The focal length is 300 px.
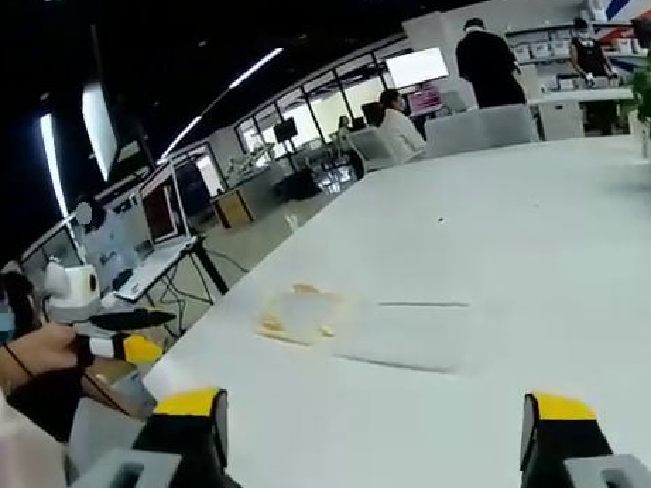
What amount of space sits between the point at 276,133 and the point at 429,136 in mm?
3660

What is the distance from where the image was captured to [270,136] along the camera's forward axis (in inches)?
210.42

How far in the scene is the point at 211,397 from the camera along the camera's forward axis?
0.096 meters

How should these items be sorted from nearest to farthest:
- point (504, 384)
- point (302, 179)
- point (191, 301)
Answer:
1. point (504, 384)
2. point (191, 301)
3. point (302, 179)

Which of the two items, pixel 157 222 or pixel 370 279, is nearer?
pixel 370 279

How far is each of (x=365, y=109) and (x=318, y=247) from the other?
4.251 meters

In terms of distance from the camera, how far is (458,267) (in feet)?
1.426

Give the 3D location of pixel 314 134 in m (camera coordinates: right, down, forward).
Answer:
(-0.257, -2.058, 5.363)

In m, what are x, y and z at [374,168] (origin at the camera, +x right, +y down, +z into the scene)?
(0.386, -0.608, 2.312)

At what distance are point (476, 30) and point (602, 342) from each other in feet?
8.035

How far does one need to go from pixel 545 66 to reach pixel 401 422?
4918 millimetres

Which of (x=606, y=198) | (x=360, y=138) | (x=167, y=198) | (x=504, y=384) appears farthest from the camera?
(x=360, y=138)

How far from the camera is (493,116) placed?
92.6 cm

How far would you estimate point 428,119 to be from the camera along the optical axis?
8.895 feet

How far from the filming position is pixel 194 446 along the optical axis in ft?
0.220

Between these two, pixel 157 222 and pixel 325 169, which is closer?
pixel 157 222

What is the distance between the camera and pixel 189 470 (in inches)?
2.23

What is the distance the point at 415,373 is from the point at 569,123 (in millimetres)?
2898

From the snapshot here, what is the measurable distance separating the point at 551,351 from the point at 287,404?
315mm

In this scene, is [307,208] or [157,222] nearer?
[157,222]

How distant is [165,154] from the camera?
5.384 metres

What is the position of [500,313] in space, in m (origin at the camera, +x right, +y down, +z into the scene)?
(0.211, 0.086, 0.310)

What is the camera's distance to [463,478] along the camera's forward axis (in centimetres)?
16.7
